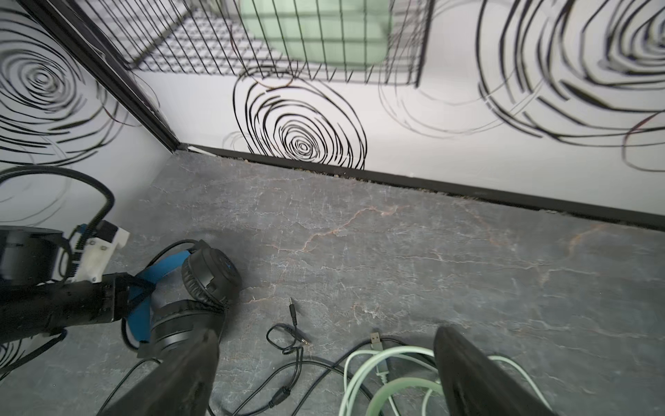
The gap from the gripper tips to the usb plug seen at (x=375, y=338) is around twenty-eight centimetres.
